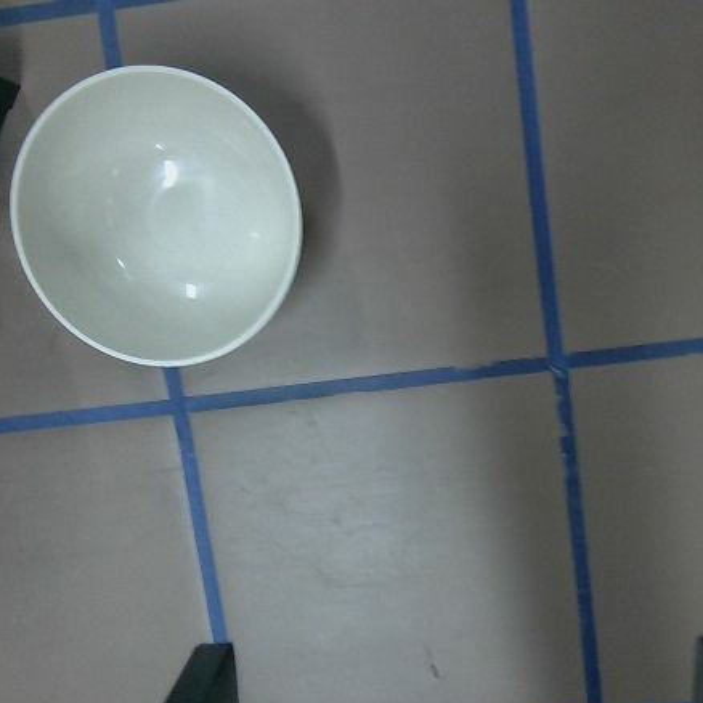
<question>how far away is the bowl near [158, 215] from the camera in this shot
(Unit: centimetres)</question>
<answer>I'd say 45.1 cm.</answer>
<question>I'm trying to aim at the bowl near [158, 215] — tell me the sideways and up/down shift. (Unit: centimetres)</question>
<answer>16.3 cm to the left and 12.8 cm up in the tool frame.</answer>
